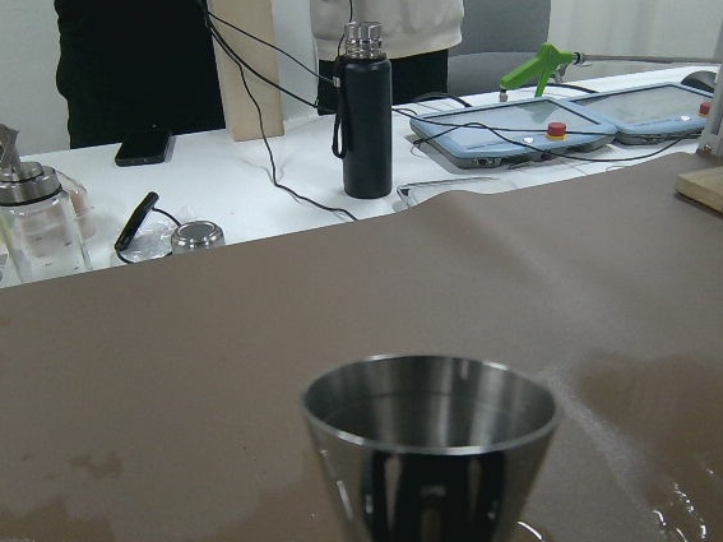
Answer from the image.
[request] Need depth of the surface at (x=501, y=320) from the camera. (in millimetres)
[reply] Approx. 405mm
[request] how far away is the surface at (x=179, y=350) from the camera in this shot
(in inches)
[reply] Approx. 15.3in
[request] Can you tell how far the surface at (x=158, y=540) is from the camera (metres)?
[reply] Approx. 0.267m
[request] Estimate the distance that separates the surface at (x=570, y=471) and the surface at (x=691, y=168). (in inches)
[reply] Approx. 18.2in
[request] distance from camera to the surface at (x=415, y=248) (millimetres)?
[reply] Approx. 496mm
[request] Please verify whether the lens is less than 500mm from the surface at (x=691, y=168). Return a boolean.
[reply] False
